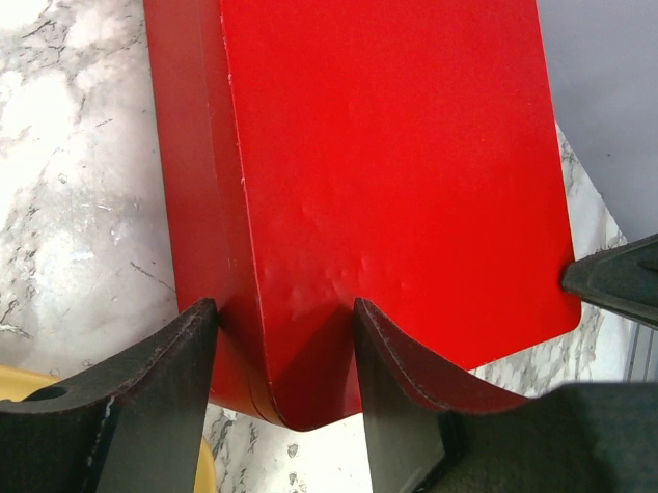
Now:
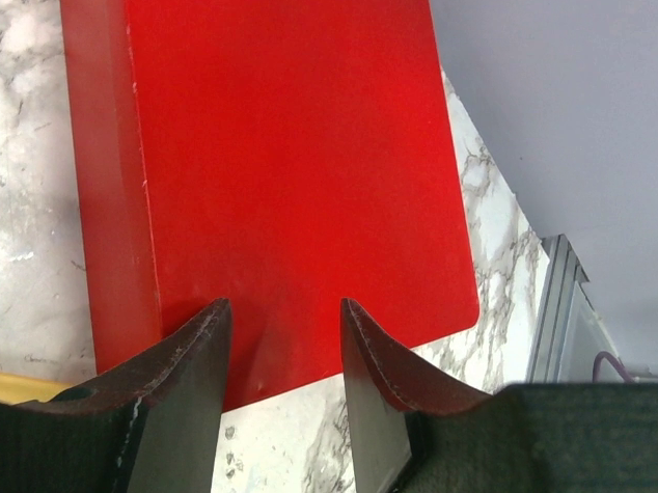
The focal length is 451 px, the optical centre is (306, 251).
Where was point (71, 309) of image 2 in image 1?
[129, 313]
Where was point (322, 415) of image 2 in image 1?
hidden
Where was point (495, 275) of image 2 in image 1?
hidden
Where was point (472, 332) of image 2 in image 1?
[557, 347]
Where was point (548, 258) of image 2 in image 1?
hidden
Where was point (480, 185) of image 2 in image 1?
hidden
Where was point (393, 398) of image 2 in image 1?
on the gripper
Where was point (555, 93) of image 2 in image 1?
[653, 80]
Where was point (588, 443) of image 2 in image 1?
on the gripper
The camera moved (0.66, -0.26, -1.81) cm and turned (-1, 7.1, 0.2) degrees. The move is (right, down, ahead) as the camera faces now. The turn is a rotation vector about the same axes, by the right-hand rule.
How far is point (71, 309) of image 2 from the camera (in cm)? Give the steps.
Same point in image 1: (129, 313)
Lens distortion: small
With the camera's turn undone = (129, 313) rotated by (1, -7.1, -0.2) degrees = (62, 309)
Parallax in x = 62 - 71 = -9 px, too small to triangulate
Estimated depth ≈ 18.1 cm
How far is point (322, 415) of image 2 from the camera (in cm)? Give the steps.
Same point in image 1: hidden, so can't triangulate
Estimated depth ≈ 26.2 cm
